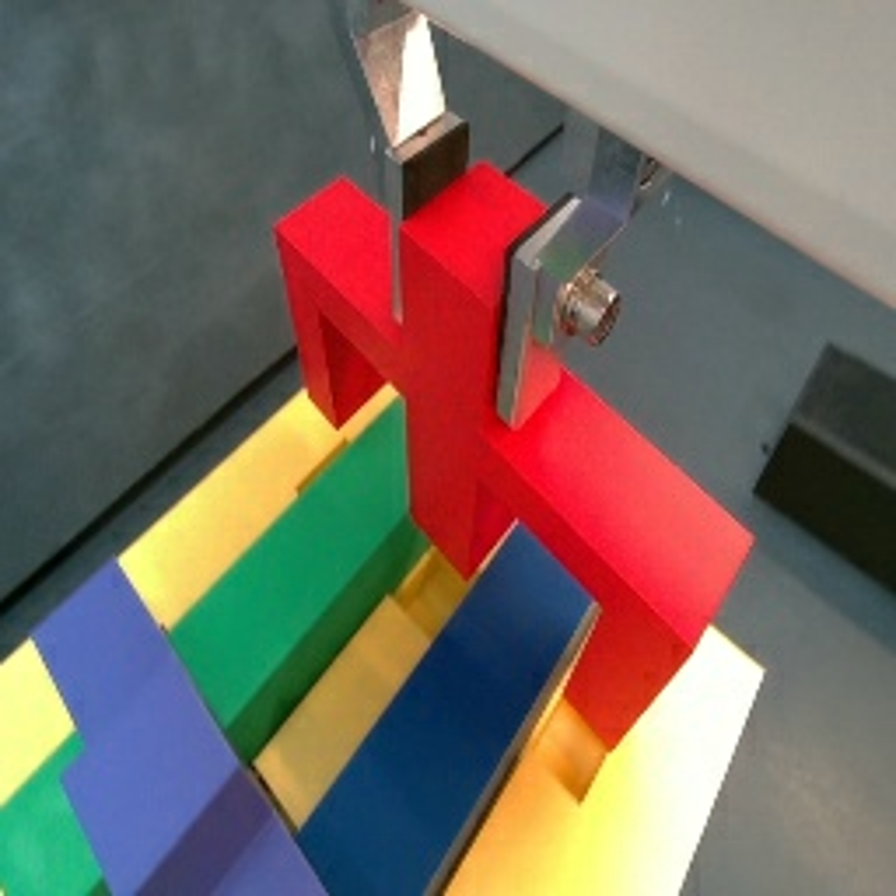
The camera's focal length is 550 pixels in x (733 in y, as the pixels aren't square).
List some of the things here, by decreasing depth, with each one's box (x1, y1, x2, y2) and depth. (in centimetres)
black block: [756, 346, 896, 592]; 28.4 cm
yellow block: [119, 392, 346, 630]; 25.0 cm
green block: [172, 402, 427, 760]; 19.9 cm
yellow block: [256, 598, 430, 826]; 19.8 cm
yellow block: [448, 630, 763, 896]; 18.8 cm
blue block: [35, 560, 172, 742]; 17.6 cm
blue block: [298, 528, 595, 896]; 16.3 cm
purple block: [63, 658, 270, 892]; 12.2 cm

